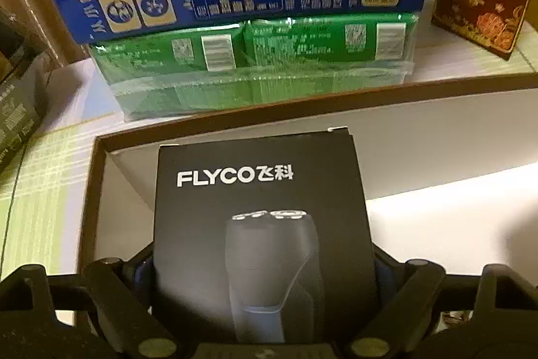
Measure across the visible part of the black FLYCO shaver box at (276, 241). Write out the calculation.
Real size: about 7.5 cm
Opposite edges: (154, 253), (369, 232)
Size in the image = sqrt((369 - 154)^2 + (253 - 232)^2) = 216 px
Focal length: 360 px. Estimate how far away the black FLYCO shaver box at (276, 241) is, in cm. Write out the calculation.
Distance from the camera = focal length * real size / size in the image = 360 * 7.5 / 216 = 12.5 cm
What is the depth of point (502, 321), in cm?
5.9
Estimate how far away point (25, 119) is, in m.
0.330
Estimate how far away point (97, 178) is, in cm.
17.2
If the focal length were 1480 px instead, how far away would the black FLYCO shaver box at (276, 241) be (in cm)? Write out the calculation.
Distance from the camera = focal length * real size / size in the image = 1480 * 7.5 / 216 = 51.4 cm
